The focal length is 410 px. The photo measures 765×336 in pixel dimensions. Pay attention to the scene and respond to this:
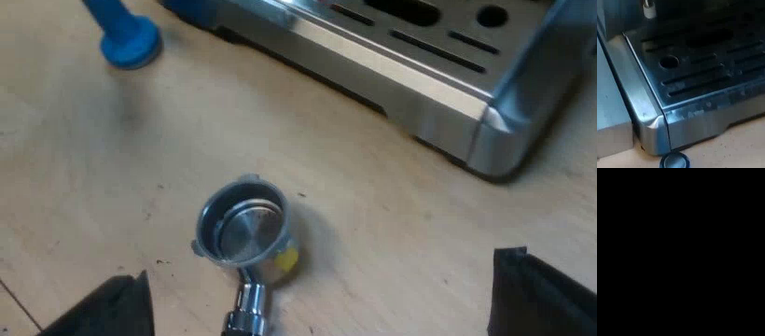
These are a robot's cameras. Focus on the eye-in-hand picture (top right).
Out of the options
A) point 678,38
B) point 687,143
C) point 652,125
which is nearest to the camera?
point 652,125

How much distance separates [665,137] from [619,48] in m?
0.112

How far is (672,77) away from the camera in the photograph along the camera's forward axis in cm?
40.2

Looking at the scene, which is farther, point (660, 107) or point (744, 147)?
point (744, 147)

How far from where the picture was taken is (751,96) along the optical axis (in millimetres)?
401

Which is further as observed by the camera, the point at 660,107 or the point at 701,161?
the point at 701,161

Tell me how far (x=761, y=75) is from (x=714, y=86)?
1.93 inches

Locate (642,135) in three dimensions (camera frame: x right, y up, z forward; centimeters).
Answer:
(-3.6, -4.8, 38.2)

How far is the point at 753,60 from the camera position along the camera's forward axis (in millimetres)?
424

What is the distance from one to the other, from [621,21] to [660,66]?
6.6 centimetres

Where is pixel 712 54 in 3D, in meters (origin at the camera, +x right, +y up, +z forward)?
(0.032, 0.030, 0.426)

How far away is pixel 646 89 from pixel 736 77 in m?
0.088

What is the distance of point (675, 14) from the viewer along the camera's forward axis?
45.2cm

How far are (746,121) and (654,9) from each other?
0.152m

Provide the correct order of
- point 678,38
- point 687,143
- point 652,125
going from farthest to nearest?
point 678,38, point 687,143, point 652,125

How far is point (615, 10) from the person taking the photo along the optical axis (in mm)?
414

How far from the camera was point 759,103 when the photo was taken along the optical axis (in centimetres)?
41.3

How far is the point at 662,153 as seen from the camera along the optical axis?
394mm

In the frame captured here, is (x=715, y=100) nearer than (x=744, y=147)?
Yes

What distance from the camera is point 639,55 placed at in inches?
16.43

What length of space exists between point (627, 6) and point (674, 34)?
2.36 inches

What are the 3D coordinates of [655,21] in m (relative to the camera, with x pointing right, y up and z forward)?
(-0.028, 0.068, 0.444)

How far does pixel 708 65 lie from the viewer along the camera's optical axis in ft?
1.361
